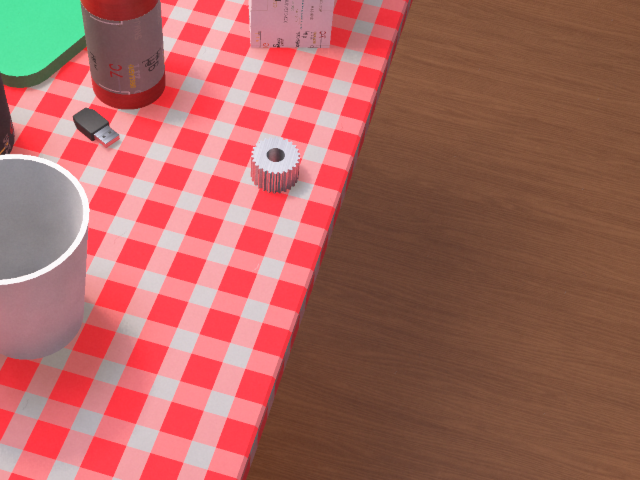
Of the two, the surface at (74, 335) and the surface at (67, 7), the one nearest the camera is the surface at (74, 335).
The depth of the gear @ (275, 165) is 688 mm.
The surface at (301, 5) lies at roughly 749 mm from the camera.
